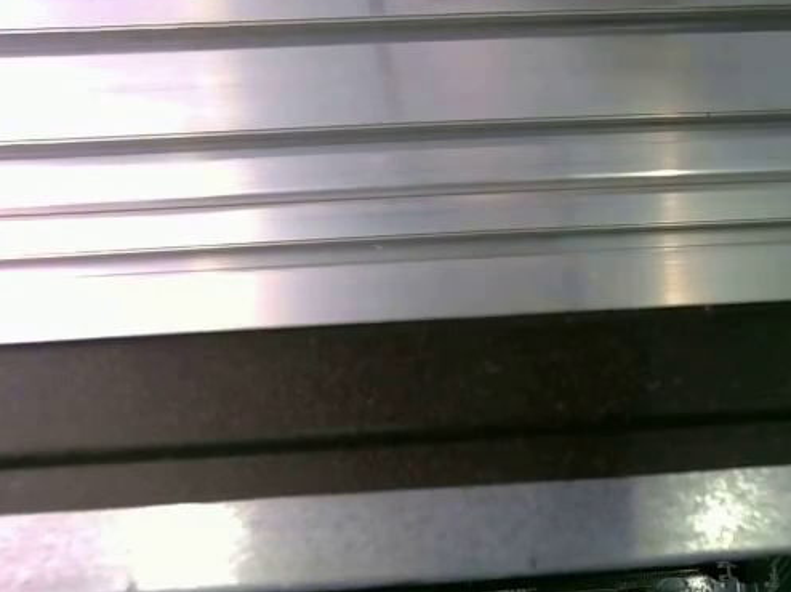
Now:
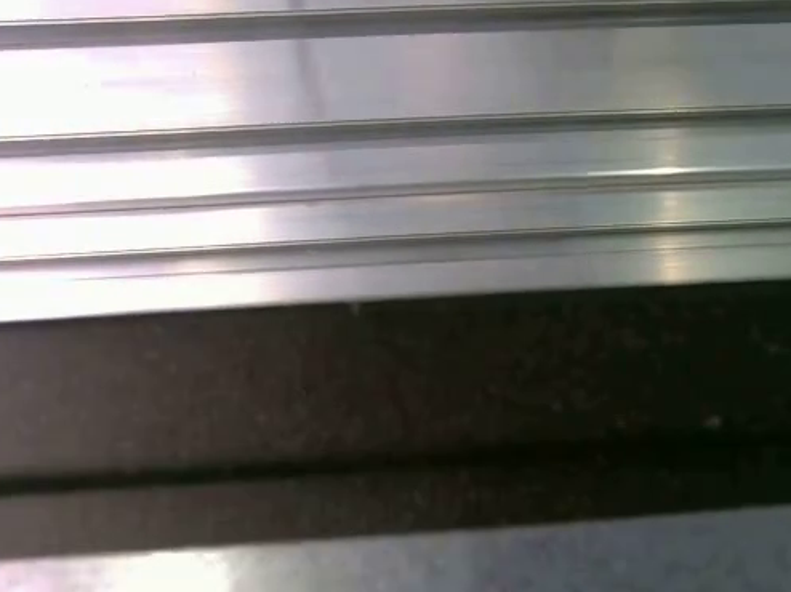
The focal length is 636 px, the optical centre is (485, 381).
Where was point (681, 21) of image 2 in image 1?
[730, 31]
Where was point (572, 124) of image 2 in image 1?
[628, 127]
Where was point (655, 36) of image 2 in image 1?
[706, 44]
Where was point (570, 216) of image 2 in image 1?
[627, 215]
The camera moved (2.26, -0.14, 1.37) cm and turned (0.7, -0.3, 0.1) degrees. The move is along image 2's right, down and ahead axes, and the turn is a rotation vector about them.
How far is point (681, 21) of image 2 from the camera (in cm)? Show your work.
Match in image 1: (730, 31)
Lens distortion: small
With the camera's turn undone = (730, 31) rotated by (-0.7, 0.3, -0.1) degrees = (732, 40)
Disparity in x = 732 - 681 = 51 px
Pixels from centre = 732 - 485 = 247 px
Depth = (focal length × move right - pixels from centre × move ahead) / disparity = (636 × 2.26 - 247 × 1.37) / 51 = (1437.36 - 338.39) / 51 = 1098.97 / 51 = 21.5 cm
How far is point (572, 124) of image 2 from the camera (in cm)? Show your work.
Match in image 1: (628, 127)
Lens distortion: small
With the camera's turn undone = (628, 127) rotated by (-0.7, 0.3, -0.1) degrees = (630, 135)
Disparity in x = 630 - 572 = 58 px
Pixels from centre = 630 - 485 = 145 px
Depth = (focal length × move right - pixels from centre × move ahead) / disparity = (636 × 2.26 - 145 × 1.37) / 58 = (1437.36 - 198.65) / 58 = 1238.71 / 58 = 21.4 cm
